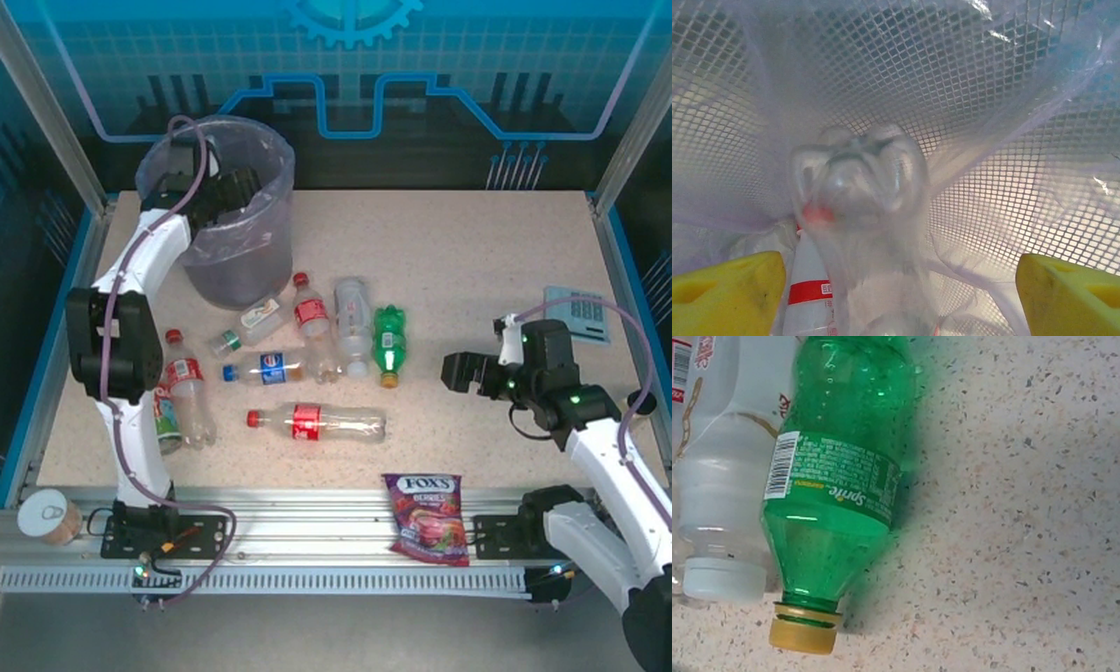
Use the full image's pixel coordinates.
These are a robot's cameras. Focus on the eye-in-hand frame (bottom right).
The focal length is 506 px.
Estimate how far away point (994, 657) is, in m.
0.224
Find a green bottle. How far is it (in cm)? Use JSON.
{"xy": [838, 500], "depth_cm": 21.7}
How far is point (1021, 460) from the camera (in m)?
0.238
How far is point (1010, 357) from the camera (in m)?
0.253
